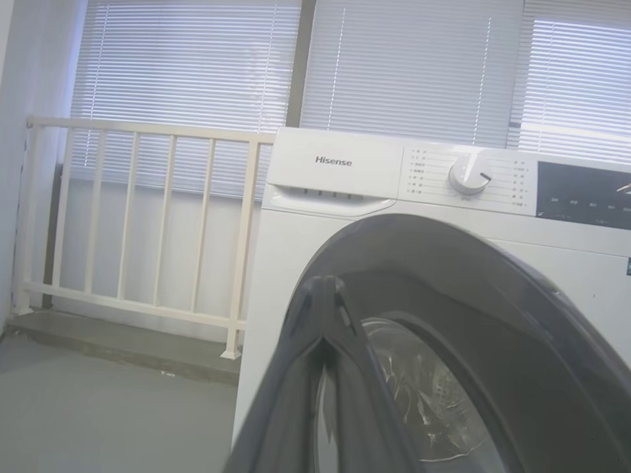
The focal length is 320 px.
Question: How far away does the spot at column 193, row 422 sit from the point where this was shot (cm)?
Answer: 101.7

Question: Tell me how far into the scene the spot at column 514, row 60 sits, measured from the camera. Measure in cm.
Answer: 119.2

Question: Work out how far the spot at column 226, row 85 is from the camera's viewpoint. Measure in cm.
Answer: 137.6

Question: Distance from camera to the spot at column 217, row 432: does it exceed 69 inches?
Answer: Nope

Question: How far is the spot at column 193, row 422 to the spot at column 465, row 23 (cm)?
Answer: 170.1

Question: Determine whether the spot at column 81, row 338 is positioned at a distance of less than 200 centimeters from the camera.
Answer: Yep

